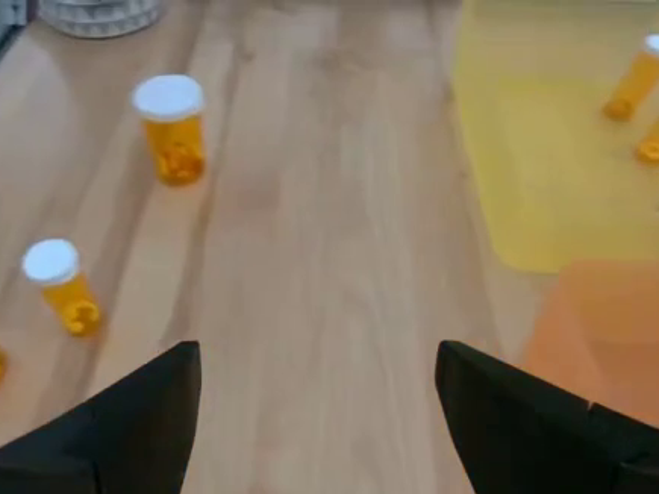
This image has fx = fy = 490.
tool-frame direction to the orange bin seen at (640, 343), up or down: down
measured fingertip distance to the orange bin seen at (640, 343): 0.279 m
